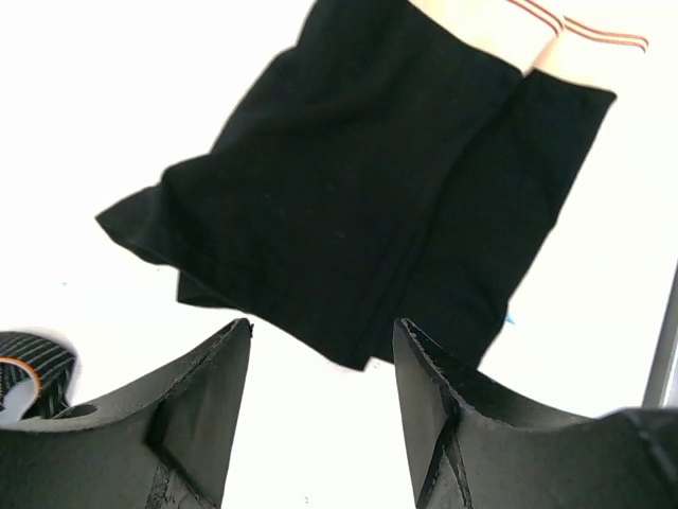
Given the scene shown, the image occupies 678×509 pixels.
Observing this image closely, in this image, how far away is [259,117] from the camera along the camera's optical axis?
0.773 feet

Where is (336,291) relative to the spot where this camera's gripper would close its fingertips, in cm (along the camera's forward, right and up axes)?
(8.6, 0.3, 0.6)

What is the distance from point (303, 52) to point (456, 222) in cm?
12.9

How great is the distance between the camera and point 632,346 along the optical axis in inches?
8.84

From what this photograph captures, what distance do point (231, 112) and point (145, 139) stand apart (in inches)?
2.19

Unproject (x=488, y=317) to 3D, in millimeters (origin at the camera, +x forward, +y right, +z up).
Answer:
(231, 80, -33)

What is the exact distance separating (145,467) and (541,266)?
0.217m

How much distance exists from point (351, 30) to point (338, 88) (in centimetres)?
3.3

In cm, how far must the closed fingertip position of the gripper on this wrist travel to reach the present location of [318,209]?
10.0

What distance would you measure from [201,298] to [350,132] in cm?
13.0

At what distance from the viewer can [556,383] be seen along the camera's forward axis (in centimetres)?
22.9

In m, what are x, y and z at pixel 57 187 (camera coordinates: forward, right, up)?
(0.254, -0.180, 0.044)

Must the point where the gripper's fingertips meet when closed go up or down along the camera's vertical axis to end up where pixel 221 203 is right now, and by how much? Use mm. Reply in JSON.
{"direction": "up", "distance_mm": 56}

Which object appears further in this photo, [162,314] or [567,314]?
[162,314]

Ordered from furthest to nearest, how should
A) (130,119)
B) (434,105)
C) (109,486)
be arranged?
(130,119) > (434,105) > (109,486)

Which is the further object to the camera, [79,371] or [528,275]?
[79,371]

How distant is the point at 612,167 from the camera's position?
0.734 ft

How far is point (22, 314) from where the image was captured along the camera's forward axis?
259 millimetres

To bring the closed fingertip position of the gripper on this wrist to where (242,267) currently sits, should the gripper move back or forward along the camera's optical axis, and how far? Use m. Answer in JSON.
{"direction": "forward", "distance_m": 0.092}

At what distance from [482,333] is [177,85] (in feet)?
0.753

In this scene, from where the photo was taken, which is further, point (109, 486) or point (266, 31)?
point (266, 31)

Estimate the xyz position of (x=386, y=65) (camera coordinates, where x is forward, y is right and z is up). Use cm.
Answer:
(22.7, 2.2, 10.7)

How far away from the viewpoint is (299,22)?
23.6 centimetres

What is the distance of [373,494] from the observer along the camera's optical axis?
241 mm

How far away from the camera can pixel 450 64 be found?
0.740 feet

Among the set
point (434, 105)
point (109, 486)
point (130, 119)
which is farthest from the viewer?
point (130, 119)

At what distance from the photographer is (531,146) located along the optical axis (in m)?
0.225
